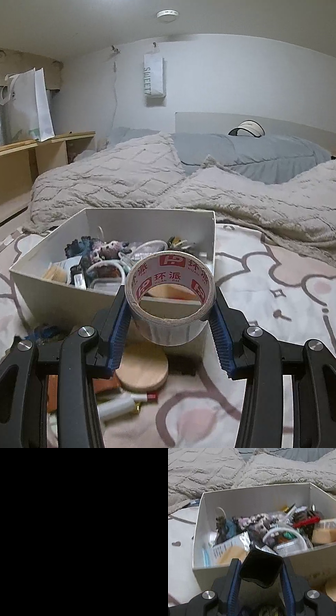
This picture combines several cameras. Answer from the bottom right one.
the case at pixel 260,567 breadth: 2.6 cm
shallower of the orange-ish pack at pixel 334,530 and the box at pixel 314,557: The box
